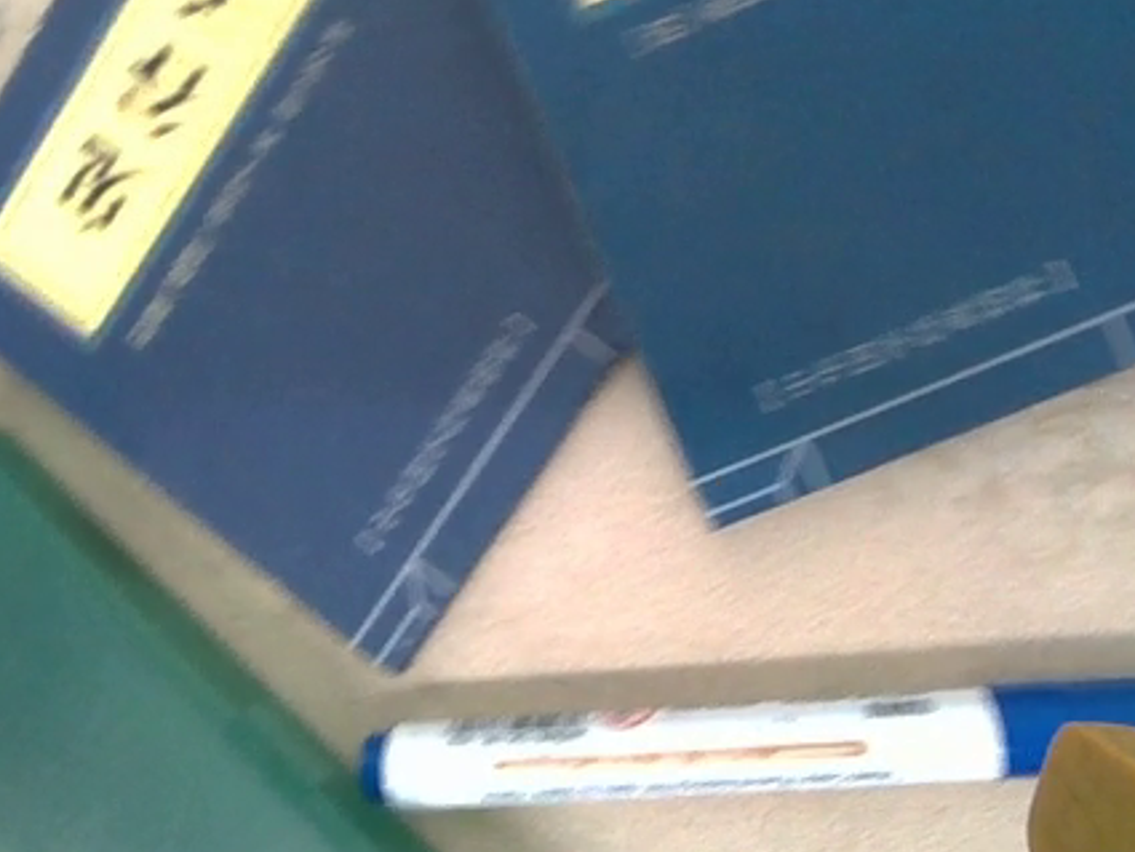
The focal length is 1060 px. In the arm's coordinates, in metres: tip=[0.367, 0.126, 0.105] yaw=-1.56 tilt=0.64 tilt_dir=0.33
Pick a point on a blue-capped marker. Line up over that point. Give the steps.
Blue-capped marker: at (797, 746)
Going straight down, the gripper lands at: (626, 661)
Error right in the image ≈ 0.028 m
Error up in the image ≈ -0.011 m
Image right, in the arm's axes = (cos(yaw), sin(yaw)) = (cos(-1.56), sin(-1.56)) = (0.011, -1.000)
Image up, in the arm's axes = (-sin(yaw), cos(yaw)) = (1.000, 0.011)
Move = error right * image right + error up * image up = 0.028 * (0.011, -1.000) + (-0.011) * (1.000, 0.011) = (-0.011, -0.028) m
New position = tip + move = (0.367, 0.126) + (-0.011, -0.028) = (0.356, 0.098) m
Length of the move = sqrt((-0.011)^2 + (-0.028)^2) = 0.030 m
Lined up already (within 0.02 m)? 0.030 >= 0.02, so no
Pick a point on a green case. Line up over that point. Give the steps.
Green case: at (105, 831)
Going straight down, the gripper lands at: (626, 661)
Error right in the image ≈ -0.087 m
Error up in the image ≈ -0.029 m
Image right, in the arm's axes = (cos(yaw), sin(yaw)) = (cos(-1.56), sin(-1.56)) = (0.011, -1.000)
Image up, in the arm's axes = (-sin(yaw), cos(yaw)) = (1.000, 0.011)
Move = error right * image right + error up * image up = -0.087 * (0.011, -1.000) + (-0.029) * (1.000, 0.011) = (-0.030, 0.087) m
New position = tip + move = (0.367, 0.126) + (-0.030, 0.087) = (0.337, 0.213) m
Length of the move = sqrt((-0.030)^2 + 0.087^2) = 0.092 m
Lined up already (within 0.02 m)? 0.092 >= 0.02, so no
